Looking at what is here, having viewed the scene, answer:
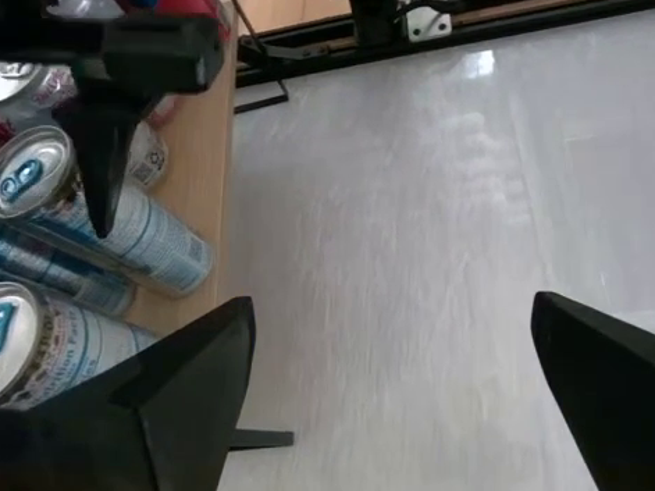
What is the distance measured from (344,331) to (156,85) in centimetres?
31.9

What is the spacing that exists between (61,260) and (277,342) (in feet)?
0.729

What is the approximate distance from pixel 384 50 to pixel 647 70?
288 millimetres

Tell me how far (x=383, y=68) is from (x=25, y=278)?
1.460 ft

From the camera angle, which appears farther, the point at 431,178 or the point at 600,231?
the point at 431,178

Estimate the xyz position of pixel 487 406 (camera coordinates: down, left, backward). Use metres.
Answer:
(0.136, -0.135, -0.370)

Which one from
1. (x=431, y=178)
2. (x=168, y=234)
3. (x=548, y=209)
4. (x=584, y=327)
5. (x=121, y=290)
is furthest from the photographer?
(x=431, y=178)

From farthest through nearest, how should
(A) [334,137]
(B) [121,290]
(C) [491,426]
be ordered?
(A) [334,137]
(C) [491,426]
(B) [121,290]

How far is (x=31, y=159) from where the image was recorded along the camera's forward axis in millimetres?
226

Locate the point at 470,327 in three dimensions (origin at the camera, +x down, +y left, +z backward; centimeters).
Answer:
(7.4, -13.0, -40.0)

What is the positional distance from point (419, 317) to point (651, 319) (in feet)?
0.636

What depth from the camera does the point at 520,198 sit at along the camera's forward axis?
434 millimetres

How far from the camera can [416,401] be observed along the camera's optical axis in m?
0.390

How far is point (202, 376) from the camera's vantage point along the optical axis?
75 millimetres

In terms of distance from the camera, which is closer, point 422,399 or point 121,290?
point 121,290

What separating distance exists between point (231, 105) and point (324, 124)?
0.560ft

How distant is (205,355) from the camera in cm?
7.6

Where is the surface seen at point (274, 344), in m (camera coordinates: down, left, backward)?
(0.099, 0.052, -0.454)

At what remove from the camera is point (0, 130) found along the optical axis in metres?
0.314

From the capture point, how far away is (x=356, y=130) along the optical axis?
20.86 inches

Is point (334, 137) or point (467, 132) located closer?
point (467, 132)

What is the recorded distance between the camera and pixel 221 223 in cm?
34.6

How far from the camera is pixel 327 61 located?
1.870 ft
